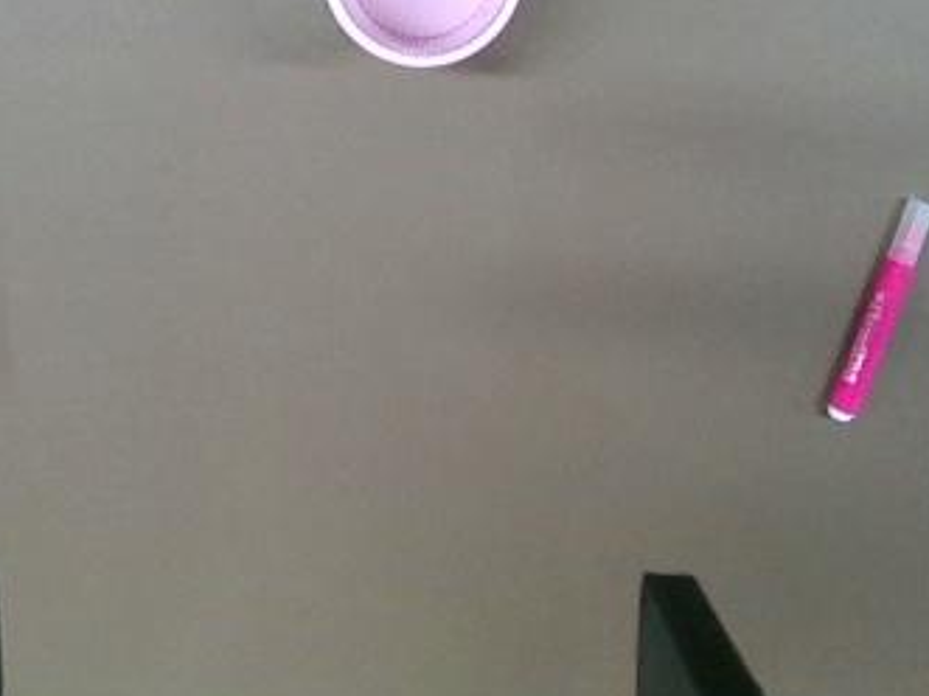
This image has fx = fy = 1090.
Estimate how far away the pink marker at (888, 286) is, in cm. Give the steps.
Real size ≈ 13.1 cm
Edge pixels: (837, 418), (922, 201)
Size in pixels = √((922 - 837)² + (418 - 201)²) = 233 px
Distance from the camera = focal length × real size / size in pixels = 1090 × 13.1 / 233 = 61.3 cm
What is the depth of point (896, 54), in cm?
58.1
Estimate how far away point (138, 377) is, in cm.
63.7
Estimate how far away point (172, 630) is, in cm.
67.7
